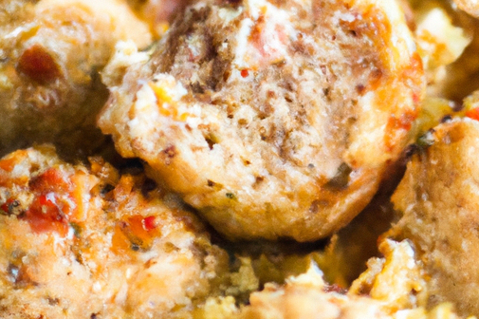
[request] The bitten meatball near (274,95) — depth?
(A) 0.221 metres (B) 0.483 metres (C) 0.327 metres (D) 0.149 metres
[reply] (A)
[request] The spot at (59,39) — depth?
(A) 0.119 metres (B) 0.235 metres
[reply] (B)
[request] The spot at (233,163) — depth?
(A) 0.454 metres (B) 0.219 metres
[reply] (B)
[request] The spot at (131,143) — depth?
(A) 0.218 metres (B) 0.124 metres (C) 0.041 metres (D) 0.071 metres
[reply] (A)
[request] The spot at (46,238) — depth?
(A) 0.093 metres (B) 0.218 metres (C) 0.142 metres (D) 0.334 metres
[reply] (B)
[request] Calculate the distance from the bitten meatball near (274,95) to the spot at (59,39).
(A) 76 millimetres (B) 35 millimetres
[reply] (B)
